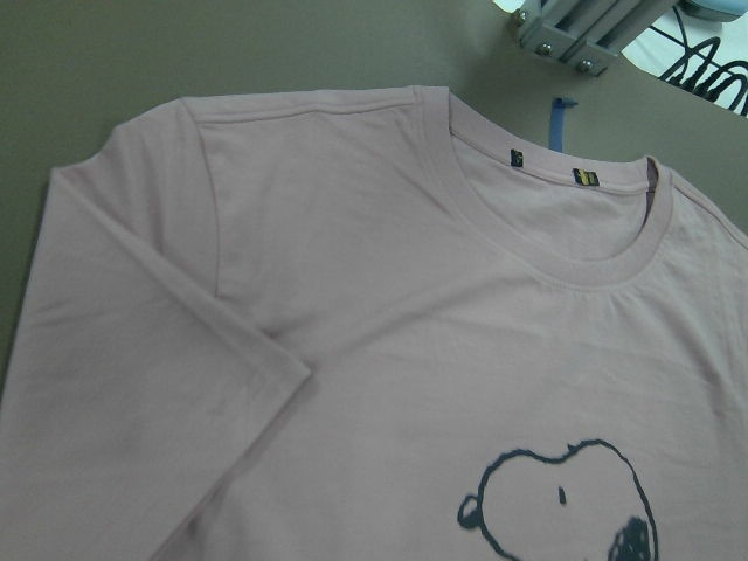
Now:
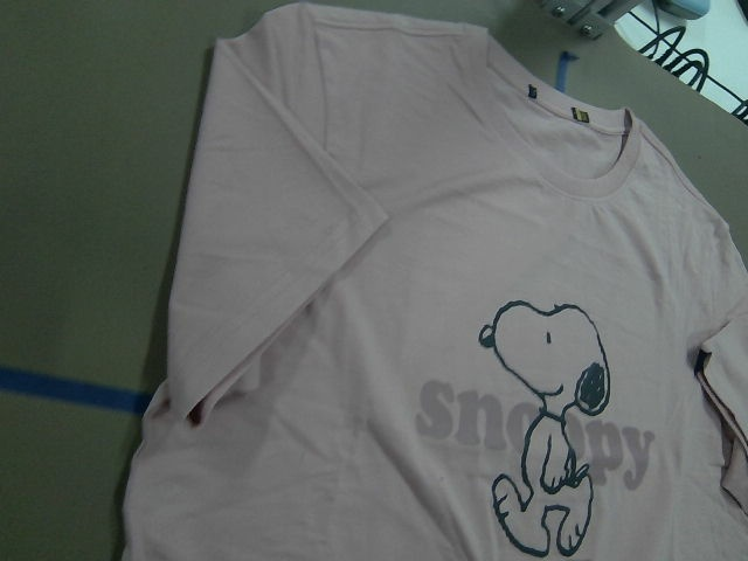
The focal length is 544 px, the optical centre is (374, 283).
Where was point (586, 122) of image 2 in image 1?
[594, 184]
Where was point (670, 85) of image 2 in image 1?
[706, 115]
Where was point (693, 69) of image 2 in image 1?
[737, 83]
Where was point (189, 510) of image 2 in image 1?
out of view
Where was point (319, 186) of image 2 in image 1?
[209, 344]
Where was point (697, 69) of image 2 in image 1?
[741, 83]
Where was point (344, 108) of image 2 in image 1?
[246, 228]
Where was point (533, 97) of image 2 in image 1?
[518, 165]
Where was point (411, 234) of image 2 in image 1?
[349, 386]
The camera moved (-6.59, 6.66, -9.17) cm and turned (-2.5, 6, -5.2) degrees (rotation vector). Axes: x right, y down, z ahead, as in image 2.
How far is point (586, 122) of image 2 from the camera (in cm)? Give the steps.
Match in image 1: (594, 184)
Lens distortion: small
Corrected for the turn = (594, 184) rotated by (2.5, -6, 5.2) degrees = (540, 181)
Shift in y = 181 - 122 = 59 px
Pixels from centre = 181 - 283 = -102 px
Depth = (focal length * move down - pixels from centre * move ahead) / shift = (544 * 6.66 - (-102) * (-9.17)) / 59 = (3623.04 - 935.34) / 59 = 2687.7 / 59 = 45.6 cm
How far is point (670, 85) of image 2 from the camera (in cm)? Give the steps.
Match in image 1: (706, 115)
Lens distortion: small
Corrected for the turn = (706, 115) rotated by (2.5, -6, 5.2) degrees = (650, 126)
Shift in y = 126 - 85 = 41 px
Pixels from centre = 126 - 283 = -157 px
Depth = (focal length * move down - pixels from centre * move ahead) / shift = (544 * 6.66 - (-157) * (-9.17)) / 41 = (3623.04 - 1439.69) / 41 = 2183.35 / 41 = 53.3 cm
